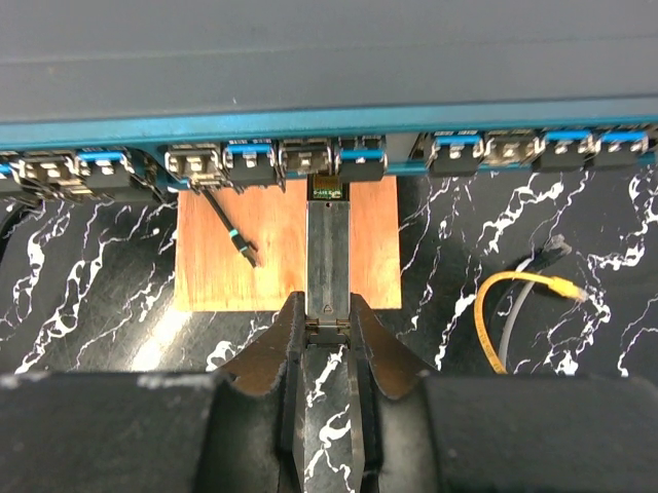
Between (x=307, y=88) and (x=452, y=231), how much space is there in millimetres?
351

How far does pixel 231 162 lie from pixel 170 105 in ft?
0.065

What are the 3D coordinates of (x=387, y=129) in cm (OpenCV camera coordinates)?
(1.3, -3.0, 10.0)

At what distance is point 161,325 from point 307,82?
14.20 inches

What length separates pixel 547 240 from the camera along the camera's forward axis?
0.423 meters

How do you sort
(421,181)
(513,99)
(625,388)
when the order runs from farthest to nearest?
(421,181)
(513,99)
(625,388)

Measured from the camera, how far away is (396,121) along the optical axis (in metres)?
0.098

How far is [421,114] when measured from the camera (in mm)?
98

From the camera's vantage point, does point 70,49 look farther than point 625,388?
Yes

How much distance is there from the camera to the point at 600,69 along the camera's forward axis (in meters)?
0.098

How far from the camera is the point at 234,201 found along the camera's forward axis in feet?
1.327

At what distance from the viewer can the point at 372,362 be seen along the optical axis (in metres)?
0.085

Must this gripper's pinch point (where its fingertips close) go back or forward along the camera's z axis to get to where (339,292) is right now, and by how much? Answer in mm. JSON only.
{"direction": "back", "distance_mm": 23}

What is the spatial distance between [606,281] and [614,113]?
1.295 feet

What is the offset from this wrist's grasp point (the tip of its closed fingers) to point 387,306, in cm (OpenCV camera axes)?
(5.5, 3.5, 24.7)

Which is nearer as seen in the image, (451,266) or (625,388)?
(625,388)

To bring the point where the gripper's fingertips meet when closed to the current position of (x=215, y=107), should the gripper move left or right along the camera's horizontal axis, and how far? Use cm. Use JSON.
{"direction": "left", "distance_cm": 2.7}

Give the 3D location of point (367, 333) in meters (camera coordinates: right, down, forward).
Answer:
(0.009, 0.021, 0.104)

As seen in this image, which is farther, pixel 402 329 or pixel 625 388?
pixel 402 329

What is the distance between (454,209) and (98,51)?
14.85 inches

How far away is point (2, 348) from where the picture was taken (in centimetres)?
38.9

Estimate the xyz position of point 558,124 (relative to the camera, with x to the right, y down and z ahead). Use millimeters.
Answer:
(57, -32, 101)

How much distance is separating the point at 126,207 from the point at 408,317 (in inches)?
12.22

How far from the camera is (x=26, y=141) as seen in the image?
97 millimetres

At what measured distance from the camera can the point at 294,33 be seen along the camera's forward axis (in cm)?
9.9

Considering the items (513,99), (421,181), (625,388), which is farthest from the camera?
(421,181)

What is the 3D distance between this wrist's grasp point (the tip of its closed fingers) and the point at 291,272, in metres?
0.251
